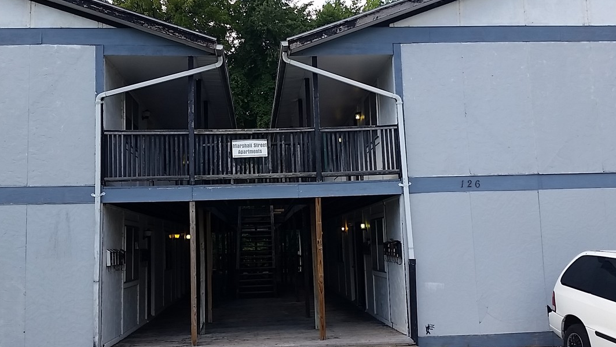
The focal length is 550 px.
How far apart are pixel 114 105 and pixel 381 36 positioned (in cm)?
529

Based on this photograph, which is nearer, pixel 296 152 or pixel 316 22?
pixel 296 152

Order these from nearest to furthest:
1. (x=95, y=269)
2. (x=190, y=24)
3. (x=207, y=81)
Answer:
(x=95, y=269) → (x=207, y=81) → (x=190, y=24)

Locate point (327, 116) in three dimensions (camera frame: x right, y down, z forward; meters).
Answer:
(0.56, -1.65, 16.04)

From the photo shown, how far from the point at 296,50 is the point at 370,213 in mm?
4473

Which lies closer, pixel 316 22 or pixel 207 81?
pixel 207 81

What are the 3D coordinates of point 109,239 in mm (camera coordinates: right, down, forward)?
(-3525, 1172, 9668)

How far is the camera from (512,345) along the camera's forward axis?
9579mm

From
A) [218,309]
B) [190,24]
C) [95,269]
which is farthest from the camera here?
[190,24]

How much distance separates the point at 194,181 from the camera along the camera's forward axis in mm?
9649

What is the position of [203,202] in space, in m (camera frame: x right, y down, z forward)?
(-2.06, 0.57, 10.76)

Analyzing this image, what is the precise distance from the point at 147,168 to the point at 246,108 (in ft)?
49.1

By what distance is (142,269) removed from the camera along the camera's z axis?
40.5ft

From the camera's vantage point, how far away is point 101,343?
353 inches

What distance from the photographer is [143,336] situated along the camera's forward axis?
10579 mm

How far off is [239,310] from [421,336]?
6.04m

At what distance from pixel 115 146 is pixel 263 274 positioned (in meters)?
9.32

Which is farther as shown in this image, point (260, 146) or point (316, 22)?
point (316, 22)

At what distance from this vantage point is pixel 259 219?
64.6 ft

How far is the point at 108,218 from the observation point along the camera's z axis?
9613mm

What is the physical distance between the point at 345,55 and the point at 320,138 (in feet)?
5.49

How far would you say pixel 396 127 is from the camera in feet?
32.6

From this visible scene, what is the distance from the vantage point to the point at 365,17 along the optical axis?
9937 millimetres
